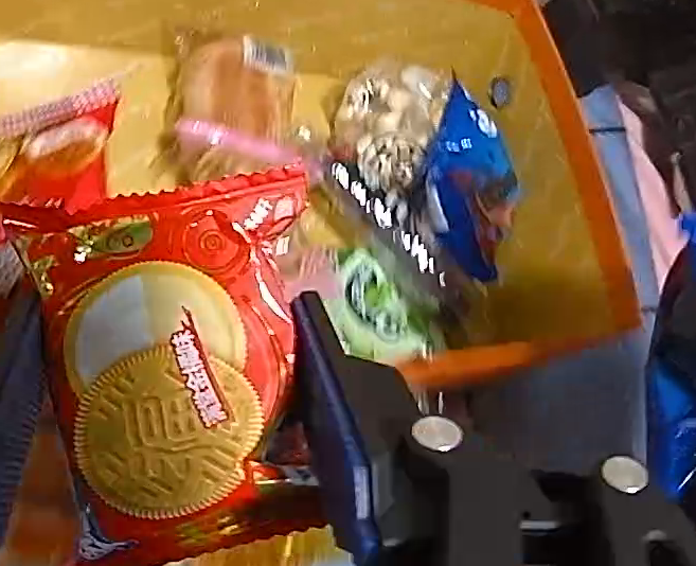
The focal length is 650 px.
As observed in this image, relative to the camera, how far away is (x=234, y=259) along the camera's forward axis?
11.1cm

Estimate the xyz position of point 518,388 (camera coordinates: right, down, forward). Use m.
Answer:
(0.117, 0.073, 0.431)

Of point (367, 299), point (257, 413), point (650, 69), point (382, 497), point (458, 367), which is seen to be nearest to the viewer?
point (382, 497)

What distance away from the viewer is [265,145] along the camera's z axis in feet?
1.12

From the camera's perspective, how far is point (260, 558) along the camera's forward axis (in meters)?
0.28

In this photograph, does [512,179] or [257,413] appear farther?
[512,179]

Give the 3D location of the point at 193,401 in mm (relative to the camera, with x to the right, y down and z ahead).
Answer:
(-23, 19, 98)

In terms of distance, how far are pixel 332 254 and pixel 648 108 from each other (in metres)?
0.38

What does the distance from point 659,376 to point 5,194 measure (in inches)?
10.79

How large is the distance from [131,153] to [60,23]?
8.4 centimetres

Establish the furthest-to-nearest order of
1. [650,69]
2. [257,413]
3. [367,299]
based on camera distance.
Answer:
[650,69] → [367,299] → [257,413]

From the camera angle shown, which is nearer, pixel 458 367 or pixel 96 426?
pixel 96 426

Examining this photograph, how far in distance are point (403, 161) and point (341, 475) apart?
1.037 feet

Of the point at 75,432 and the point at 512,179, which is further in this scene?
the point at 512,179

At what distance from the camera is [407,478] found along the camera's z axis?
84 mm

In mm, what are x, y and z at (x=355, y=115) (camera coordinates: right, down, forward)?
(6, -101, 390)

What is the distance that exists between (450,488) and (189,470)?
4.1cm

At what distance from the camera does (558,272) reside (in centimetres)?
37.7

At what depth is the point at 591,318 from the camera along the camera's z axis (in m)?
0.35

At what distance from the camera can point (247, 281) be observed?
0.11 metres

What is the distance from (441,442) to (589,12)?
1.521ft

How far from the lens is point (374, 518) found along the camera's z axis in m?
0.08

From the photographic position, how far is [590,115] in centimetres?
56.8
